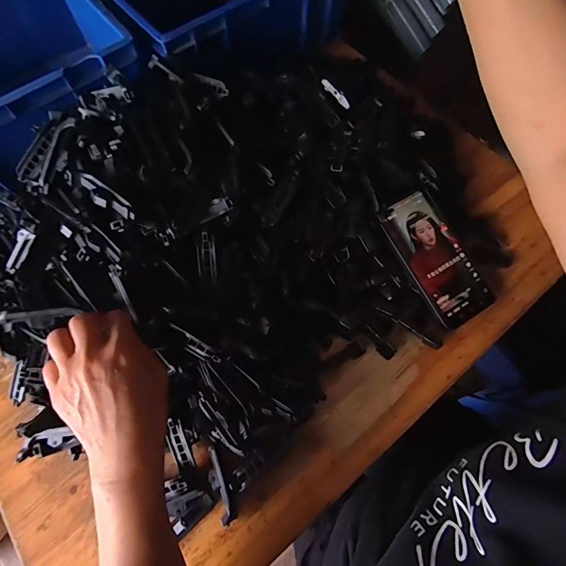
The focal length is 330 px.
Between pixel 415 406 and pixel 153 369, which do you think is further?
pixel 415 406

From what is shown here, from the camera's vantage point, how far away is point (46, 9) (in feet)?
1.70

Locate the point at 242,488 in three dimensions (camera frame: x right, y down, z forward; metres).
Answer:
(-0.040, 0.201, 0.322)

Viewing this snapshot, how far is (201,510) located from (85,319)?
0.22 m

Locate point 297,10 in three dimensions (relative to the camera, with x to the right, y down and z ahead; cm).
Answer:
(2.2, -40.8, 49.3)

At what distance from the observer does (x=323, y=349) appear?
380 mm

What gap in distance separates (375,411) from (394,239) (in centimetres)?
19.7

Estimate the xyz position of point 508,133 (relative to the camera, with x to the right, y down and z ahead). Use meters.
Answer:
(0.193, -0.128, 0.281)

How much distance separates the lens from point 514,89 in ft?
0.86

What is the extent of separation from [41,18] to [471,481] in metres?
0.82

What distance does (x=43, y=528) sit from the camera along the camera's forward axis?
32.1 cm

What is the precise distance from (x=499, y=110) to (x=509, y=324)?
0.789 feet

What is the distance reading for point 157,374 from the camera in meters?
0.26

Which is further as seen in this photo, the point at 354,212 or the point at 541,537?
the point at 354,212

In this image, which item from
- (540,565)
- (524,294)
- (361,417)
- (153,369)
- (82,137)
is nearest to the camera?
(540,565)

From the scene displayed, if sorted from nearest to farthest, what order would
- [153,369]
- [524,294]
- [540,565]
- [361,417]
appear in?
[540,565]
[153,369]
[361,417]
[524,294]

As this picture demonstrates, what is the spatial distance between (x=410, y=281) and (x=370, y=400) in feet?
0.48

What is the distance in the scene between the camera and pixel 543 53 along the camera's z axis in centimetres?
23.9

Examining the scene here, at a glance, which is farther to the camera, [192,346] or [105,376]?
[192,346]

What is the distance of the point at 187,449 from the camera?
32.6cm

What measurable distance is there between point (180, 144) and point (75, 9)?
44.8 centimetres

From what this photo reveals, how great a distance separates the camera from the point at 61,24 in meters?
0.54

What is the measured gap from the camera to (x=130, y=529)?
0.22 metres
